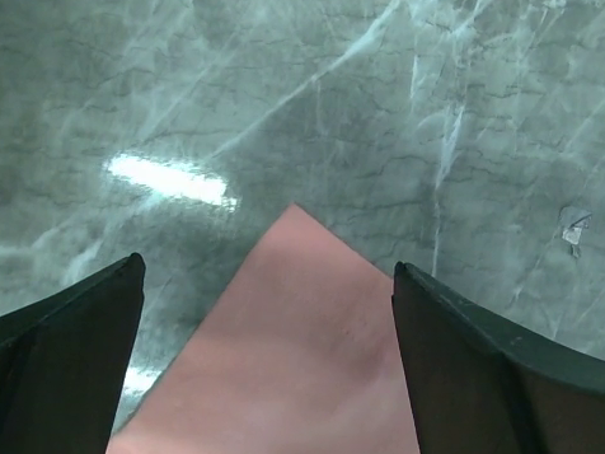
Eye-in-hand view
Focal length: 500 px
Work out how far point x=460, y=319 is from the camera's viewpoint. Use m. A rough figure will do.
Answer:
0.10 meters.
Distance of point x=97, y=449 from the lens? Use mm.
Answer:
115 millimeters.
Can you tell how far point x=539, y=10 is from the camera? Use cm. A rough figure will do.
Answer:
19 centimeters.
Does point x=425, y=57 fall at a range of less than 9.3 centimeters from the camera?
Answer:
No.
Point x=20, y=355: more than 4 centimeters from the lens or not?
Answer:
Yes.
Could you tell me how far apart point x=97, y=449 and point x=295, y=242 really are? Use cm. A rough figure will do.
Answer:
10 centimeters.
